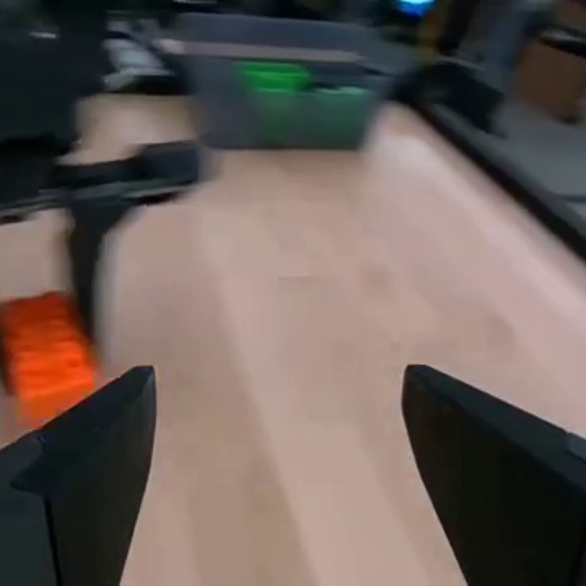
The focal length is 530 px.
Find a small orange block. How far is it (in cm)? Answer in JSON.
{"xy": [52, 371], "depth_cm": 22.4}
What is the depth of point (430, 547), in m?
0.223
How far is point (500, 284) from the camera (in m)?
0.375
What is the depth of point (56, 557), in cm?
6.1
